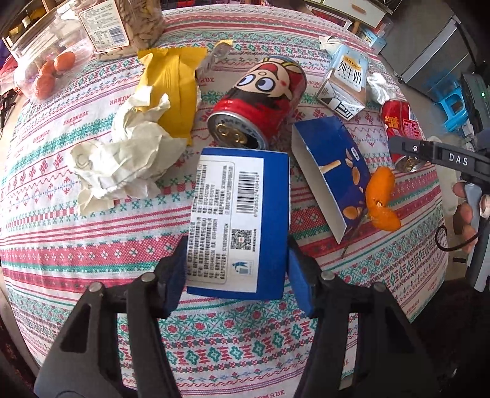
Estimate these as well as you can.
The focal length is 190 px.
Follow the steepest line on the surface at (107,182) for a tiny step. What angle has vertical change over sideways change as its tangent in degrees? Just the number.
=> 60
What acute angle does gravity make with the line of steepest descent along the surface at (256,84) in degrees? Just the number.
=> 78
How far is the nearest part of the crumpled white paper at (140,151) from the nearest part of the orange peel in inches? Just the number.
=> 5.1
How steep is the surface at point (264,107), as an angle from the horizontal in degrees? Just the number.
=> 10
